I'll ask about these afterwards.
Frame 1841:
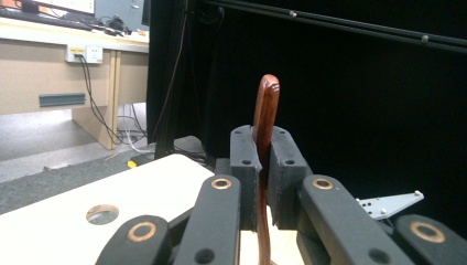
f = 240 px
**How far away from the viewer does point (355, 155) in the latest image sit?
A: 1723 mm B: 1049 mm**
B

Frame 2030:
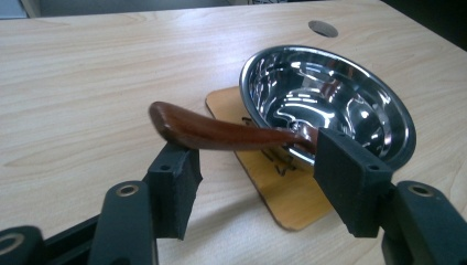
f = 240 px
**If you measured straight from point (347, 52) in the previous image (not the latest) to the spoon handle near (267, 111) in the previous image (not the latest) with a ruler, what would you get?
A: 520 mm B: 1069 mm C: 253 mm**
B

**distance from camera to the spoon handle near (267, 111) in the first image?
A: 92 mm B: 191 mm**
A

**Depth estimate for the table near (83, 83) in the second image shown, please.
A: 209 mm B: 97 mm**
A

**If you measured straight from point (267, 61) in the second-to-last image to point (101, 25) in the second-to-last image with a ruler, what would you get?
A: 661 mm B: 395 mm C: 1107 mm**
C

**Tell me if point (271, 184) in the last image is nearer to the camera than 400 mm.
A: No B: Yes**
B

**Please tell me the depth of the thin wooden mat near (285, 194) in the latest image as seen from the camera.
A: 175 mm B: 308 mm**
A

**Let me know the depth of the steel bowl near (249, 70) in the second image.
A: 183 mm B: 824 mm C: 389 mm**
A

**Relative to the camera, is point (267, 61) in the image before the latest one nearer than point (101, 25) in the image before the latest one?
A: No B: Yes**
B

